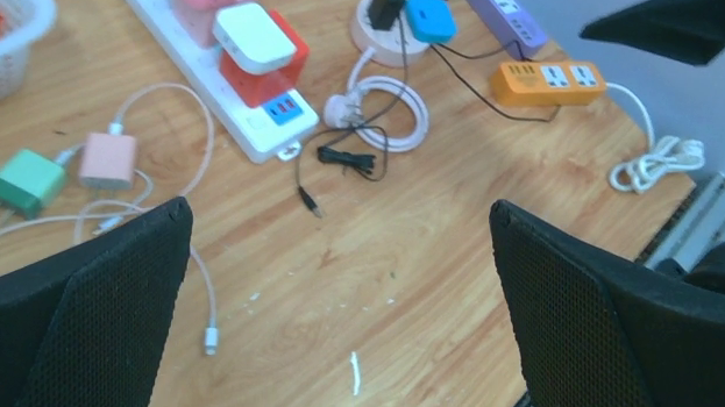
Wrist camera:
Find the true width of the green plug at pixel 27,183.
A) 0.016 m B) 0.077 m C) 0.027 m D) 0.046 m
Answer:
D
Compute the norm of the vector from the long white power strip at pixel 267,128 to the green plug at pixel 27,183.
A) 0.340 m B) 0.205 m
Answer:
B
Range to the green plug at pixel 27,183?
A) 0.182 m B) 0.397 m C) 0.269 m D) 0.124 m
Answer:
B
